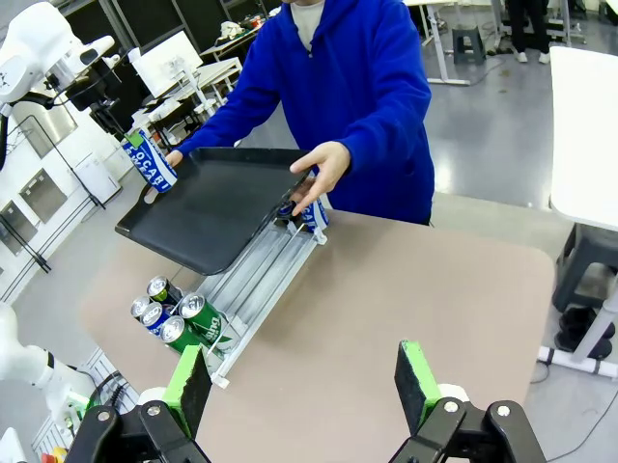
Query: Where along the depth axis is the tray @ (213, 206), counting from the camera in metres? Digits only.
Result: 0.631
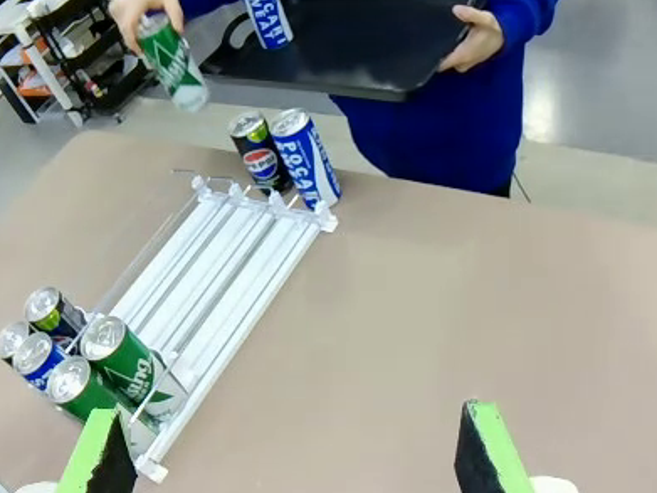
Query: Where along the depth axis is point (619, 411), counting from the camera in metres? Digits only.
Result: 0.499
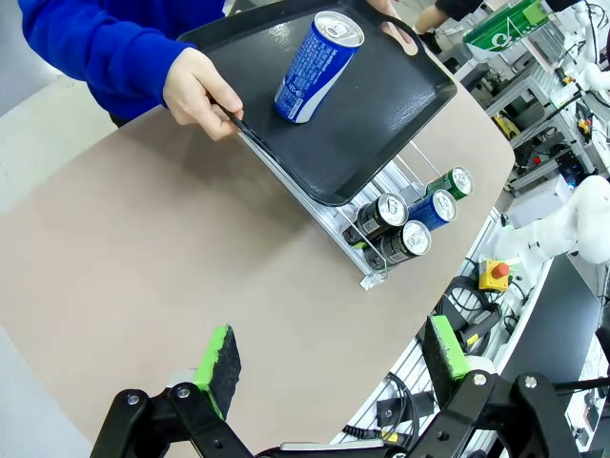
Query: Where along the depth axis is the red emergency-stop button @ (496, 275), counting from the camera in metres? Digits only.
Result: 0.795
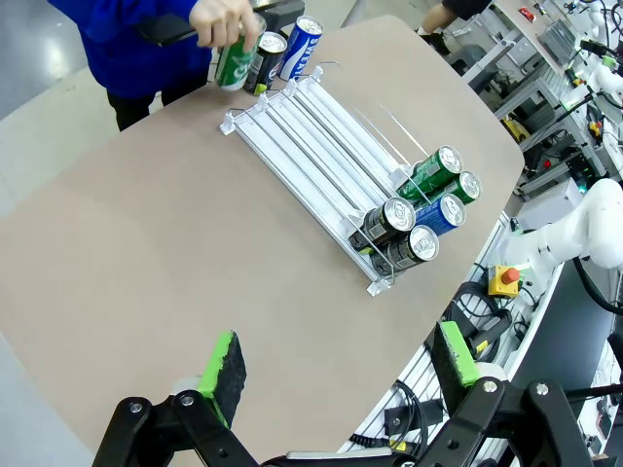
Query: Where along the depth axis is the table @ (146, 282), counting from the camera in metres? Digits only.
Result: 0.448
